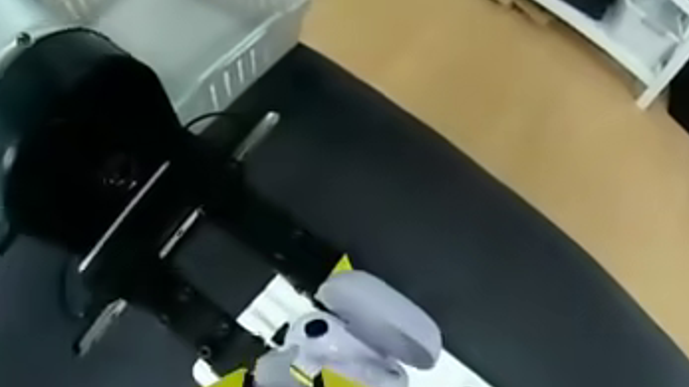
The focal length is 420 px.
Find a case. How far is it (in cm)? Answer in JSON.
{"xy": [372, 320], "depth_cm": 13.6}
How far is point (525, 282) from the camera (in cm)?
36.6
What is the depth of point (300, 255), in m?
0.164
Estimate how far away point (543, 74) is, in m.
1.397
